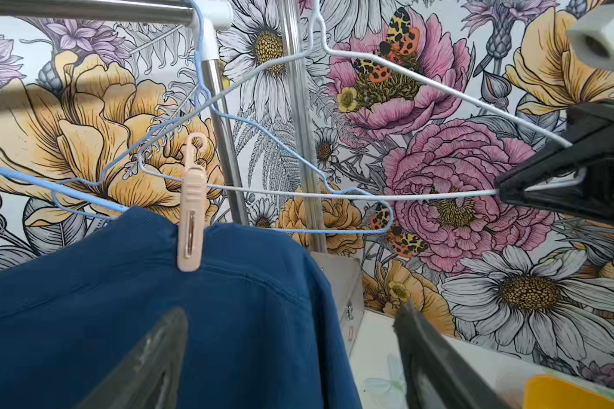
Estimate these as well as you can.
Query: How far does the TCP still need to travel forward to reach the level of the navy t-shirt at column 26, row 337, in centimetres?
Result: 4.0cm
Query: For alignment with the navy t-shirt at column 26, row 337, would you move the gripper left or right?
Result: left
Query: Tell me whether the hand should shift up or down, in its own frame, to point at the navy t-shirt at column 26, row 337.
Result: down
